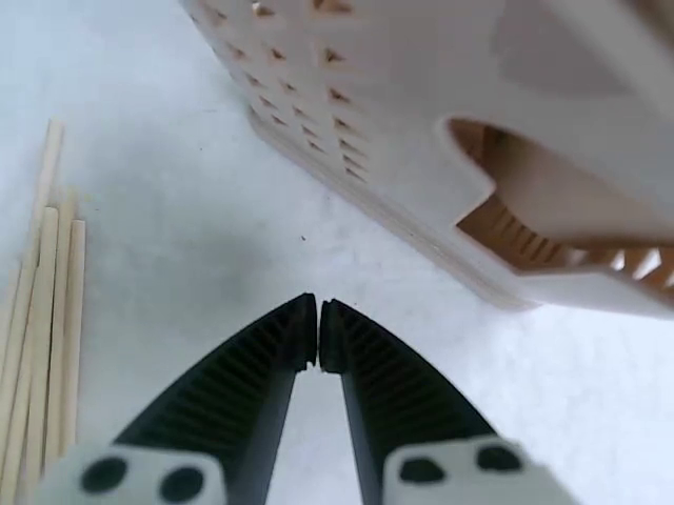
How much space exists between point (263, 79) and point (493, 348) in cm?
12.8

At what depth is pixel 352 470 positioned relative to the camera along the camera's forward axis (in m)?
0.182

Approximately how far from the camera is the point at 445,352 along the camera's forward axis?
0.604 ft

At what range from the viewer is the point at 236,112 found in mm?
202

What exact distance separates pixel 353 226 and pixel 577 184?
0.391ft

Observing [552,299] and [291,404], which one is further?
[291,404]

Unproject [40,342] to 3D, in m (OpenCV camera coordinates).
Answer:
(-0.118, 0.040, 0.196)

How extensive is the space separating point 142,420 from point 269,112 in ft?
0.347

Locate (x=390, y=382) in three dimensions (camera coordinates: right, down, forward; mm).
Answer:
(12, 29, 99)

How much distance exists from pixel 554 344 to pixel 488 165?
0.117m

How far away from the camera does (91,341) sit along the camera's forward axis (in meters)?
0.196

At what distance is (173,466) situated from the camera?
2.90 inches

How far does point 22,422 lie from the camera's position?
192 mm

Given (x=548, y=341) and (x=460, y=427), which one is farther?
(x=548, y=341)

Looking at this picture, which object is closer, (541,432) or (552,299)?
(552,299)

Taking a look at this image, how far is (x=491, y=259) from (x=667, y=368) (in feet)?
0.323

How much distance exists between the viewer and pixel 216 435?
0.085m

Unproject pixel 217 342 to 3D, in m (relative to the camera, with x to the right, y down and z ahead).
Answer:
(-0.046, 0.039, 0.192)

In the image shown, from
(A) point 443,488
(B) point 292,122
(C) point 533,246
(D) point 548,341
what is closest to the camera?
(A) point 443,488

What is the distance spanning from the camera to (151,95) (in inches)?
8.13

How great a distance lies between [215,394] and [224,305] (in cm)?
10.0

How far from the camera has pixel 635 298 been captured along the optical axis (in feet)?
0.296

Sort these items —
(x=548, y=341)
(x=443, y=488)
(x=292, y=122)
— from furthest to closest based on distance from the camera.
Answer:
(x=548, y=341)
(x=292, y=122)
(x=443, y=488)
